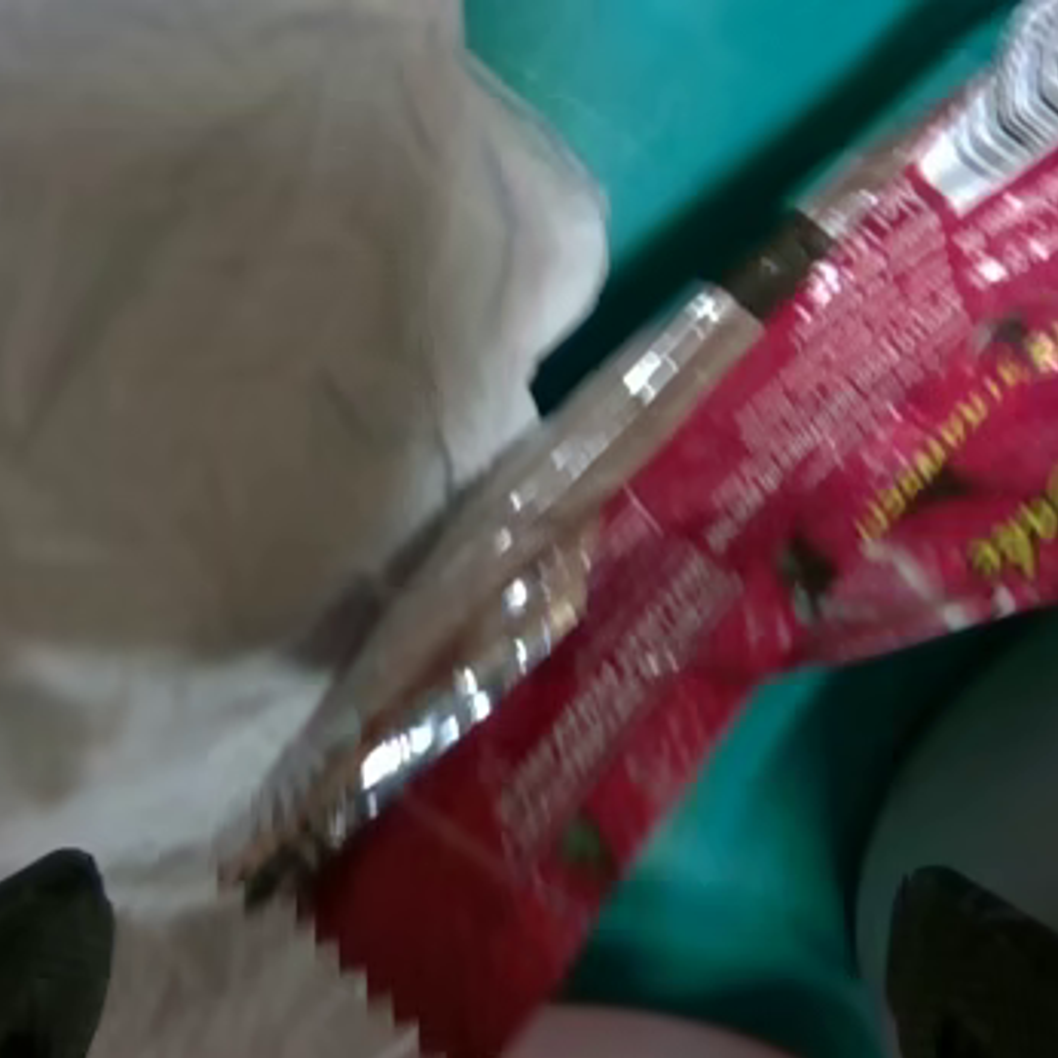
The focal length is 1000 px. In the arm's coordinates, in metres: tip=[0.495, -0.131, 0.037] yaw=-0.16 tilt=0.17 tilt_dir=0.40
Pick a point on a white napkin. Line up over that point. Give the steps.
White napkin: at (50, 301)
Spot straight below the gripper: (460, 717)
Offset right in the image ≈ -0.043 m
Offset up in the image ≈ 0.054 m
Image right, in the arm's axes = (cos(yaw), sin(yaw)) = (cos(-0.16), sin(-0.16)) = (0.987, -0.159)
Image up, in the arm's axes = (-sin(yaw), cos(yaw)) = (0.159, 0.987)
Move = offset right × image right + offset up × image up = -0.043 × (0.987, -0.159) + 0.054 × (0.159, 0.987) = (-0.034, 0.060) m
New position = tip + move = (0.495, -0.131) + (-0.034, 0.060) = (0.461, -0.071) m
Distance to move = √((-0.034)² + 0.060²) = 0.069 m
Lined up before moving (within 0.02 m)? 0.069 ≥ 0.02, so no
